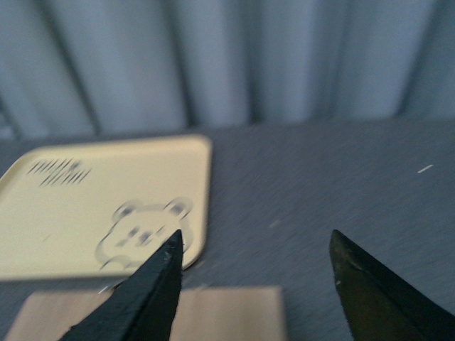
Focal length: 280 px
Question: how far is the tray located at x=85, y=206 in front of gripper along the direction its pointing
(in centimetres) Reply in plain English.
Answer: Roughly 22.6 cm ahead of the tips.

Question: Checking alignment with the tray located at x=85, y=206: does the arm go left or right? Reply in plain English.
Answer: The answer is left.

